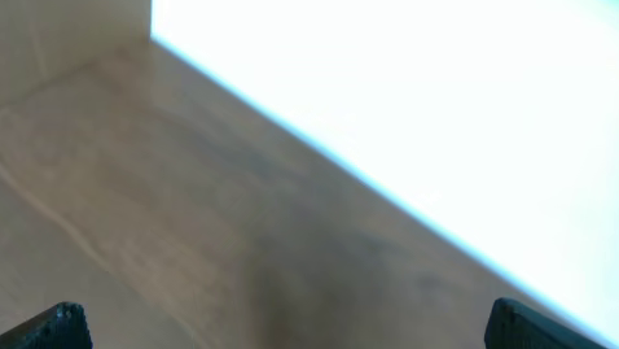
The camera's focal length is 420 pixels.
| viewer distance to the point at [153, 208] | 542 mm |
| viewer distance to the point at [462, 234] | 636 mm |
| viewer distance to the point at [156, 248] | 508 mm |
